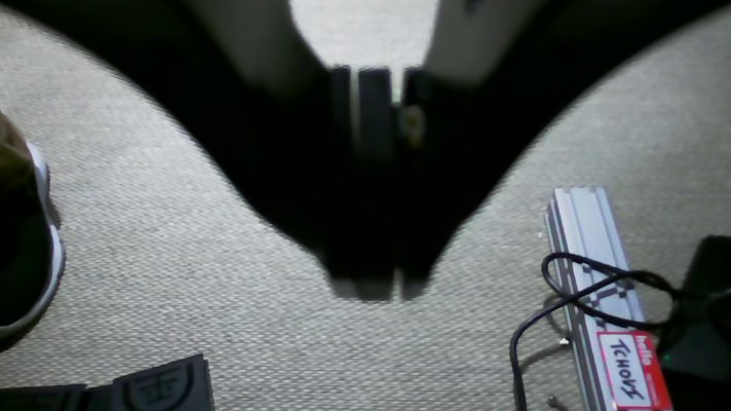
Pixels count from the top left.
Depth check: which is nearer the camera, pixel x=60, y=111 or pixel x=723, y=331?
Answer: Pixel x=723, y=331
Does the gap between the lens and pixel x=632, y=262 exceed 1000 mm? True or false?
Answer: False
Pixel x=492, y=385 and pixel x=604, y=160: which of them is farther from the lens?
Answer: Pixel x=604, y=160
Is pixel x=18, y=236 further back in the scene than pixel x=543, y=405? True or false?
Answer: True
